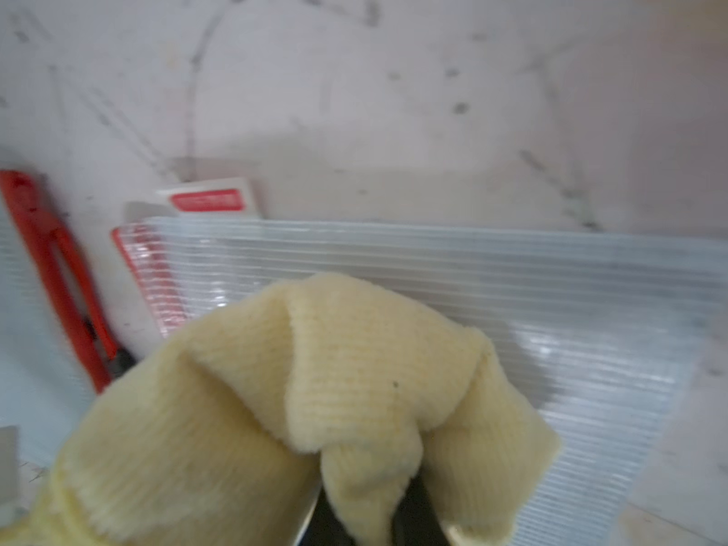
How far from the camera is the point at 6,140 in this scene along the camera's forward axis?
0.117 meters

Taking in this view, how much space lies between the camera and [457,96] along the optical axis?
0.068 metres

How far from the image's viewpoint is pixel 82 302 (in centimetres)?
14.6

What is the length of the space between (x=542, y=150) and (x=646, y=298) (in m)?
0.044

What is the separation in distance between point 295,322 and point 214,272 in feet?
0.198

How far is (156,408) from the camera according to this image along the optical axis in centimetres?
6.5

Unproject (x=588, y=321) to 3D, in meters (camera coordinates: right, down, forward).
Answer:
(0.060, 0.012, 0.081)

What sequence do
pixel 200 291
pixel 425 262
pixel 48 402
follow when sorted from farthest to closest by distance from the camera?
pixel 48 402 → pixel 200 291 → pixel 425 262

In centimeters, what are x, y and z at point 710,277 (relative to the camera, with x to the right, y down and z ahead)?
(7.9, 0.1, 6.9)

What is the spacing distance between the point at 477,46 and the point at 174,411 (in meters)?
0.097

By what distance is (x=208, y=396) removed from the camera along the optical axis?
0.228 ft

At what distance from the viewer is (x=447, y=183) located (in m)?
0.077

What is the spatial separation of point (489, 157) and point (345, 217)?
40 mm

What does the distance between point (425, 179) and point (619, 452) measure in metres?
0.101

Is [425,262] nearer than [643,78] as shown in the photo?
No

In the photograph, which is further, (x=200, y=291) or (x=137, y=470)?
(x=200, y=291)

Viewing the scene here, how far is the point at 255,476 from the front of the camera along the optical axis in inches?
2.89

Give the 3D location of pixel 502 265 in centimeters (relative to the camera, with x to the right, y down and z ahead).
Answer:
(3.7, -0.2, 8.2)

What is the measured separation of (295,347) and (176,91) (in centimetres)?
7.7

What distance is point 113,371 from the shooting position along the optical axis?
15.8 centimetres

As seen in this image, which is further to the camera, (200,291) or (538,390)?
(200,291)

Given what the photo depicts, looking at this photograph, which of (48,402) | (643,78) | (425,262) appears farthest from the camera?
(48,402)

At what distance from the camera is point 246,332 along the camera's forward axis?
7.0 cm
